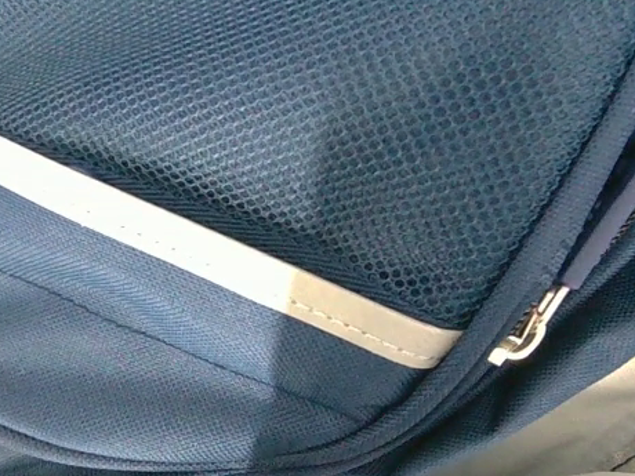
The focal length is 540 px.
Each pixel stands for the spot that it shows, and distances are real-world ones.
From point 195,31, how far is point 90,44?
0.068ft

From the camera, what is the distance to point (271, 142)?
0.090 m

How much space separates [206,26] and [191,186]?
29mm

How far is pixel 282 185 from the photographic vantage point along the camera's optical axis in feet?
0.293

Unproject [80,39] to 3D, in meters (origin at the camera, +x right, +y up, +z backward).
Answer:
(-0.045, 0.037, -0.100)

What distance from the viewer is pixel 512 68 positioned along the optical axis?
0.085m

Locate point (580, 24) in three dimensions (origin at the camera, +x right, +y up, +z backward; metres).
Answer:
(0.038, 0.031, -0.083)

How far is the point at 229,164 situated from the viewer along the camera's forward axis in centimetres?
9.0

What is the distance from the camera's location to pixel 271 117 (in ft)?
0.296

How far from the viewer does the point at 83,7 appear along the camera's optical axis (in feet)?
0.333

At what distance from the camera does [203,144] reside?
90mm

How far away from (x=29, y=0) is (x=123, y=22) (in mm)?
21

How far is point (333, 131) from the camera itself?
8.9 cm

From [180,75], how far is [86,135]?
19mm

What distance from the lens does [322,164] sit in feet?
0.293

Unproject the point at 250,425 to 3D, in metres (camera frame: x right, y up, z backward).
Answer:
(-0.013, -0.036, -0.101)
